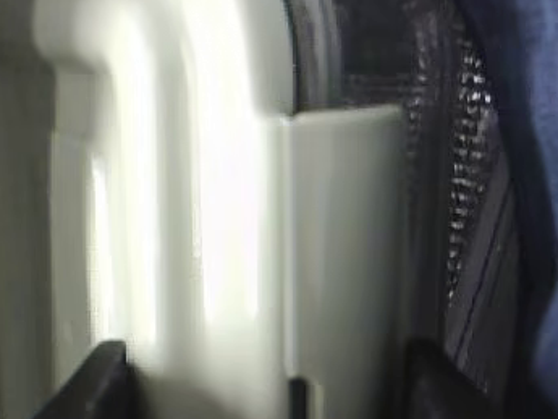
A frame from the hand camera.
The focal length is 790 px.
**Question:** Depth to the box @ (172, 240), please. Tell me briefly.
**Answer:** Measured from the camera, the box @ (172, 240) is 99 mm away.

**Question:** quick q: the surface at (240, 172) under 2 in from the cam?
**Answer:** nope

